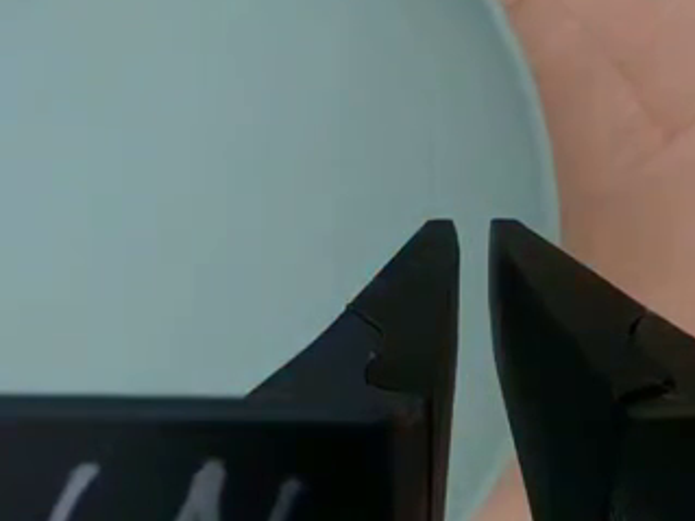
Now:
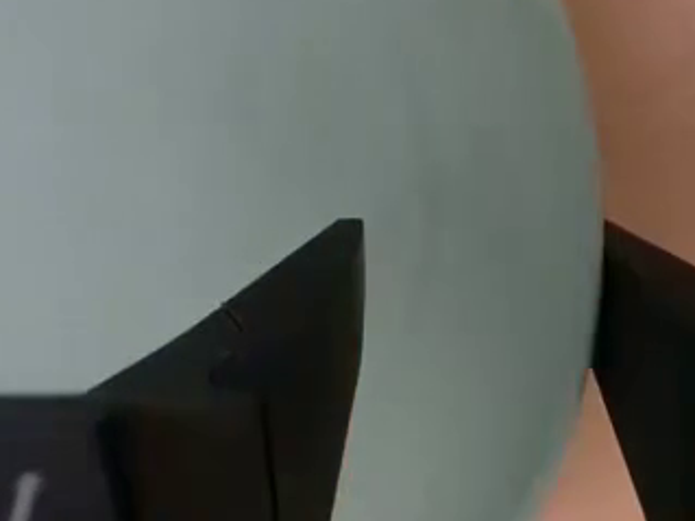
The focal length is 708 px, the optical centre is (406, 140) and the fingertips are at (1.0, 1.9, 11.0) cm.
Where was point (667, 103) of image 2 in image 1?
[605, 171]
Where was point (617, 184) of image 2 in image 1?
[570, 228]
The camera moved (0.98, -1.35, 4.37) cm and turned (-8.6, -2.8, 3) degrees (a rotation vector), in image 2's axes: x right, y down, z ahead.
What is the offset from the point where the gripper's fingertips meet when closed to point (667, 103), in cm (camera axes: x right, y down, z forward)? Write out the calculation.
In image 1: (605, 171)
Lens distortion: small
Corrected for the turn = (605, 171) rotated by (8.6, 2.8, -3) degrees = (643, 52)
Shift in y = 52 − 103 = -51 px
Pixels from centre = 52 − 140 = -88 px
Depth = (focal length × move down − pixels from centre × move ahead) ÷ shift = (708 × (-1.35) − (-88) × 4.37) ÷ (-51) = (-955.8 − (-384.56)) ÷ (-51) = -571.24 ÷ (-51) = 11.2 cm
Right of the camera = (x − centre x) × depth ÷ focal length = (667 − 406) × 11.2 ÷ 708 = 4.1 cm
Down from the camera = (y − centre y) × depth ÷ focal length = (103 − 140) × 11.2 ÷ 708 = -0.6 cm
From the fingertips = (right, down, depth) − fingertips = (4.1, -0.6, 11.2) − (1.0, 1.9, 11.0) = (3.1, -2.5, 0.2) cm
Between the fingers? no
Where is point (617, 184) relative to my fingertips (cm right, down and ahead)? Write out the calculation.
In image 1: (570, 228)
Lens distortion: small
Corrected for the turn = (570, 228) rotated by (8.6, 2.8, -3) degrees = (607, 112)
Shift in y = 112 − 184 = -72 px
Pixels from centre = 112 − 140 = -28 px
Depth = (focal length × move down − pixels from centre × move ahead) ÷ shift = (708 × (-1.35) − (-28) × 4.37) ÷ (-72) = (-955.8 − (-122.36)) ÷ (-72) = -833.44 ÷ (-72) = 11.6 cm
Right of the camera = (x − centre x) × depth ÷ focal length = (617 − 406) × 11.6 ÷ 708 = 3.5 cm
Down from the camera = (y − centre y) × depth ÷ focal length = (184 − 140) × 11.6 ÷ 708 = 0.7 cm
From the fingertips = (right, down, depth) − fingertips = (3.5, 0.7, 11.6) − (1.0, 1.9, 11.0) = (2.5, -1.2, 0.6) cm
Between the fingers? maybe
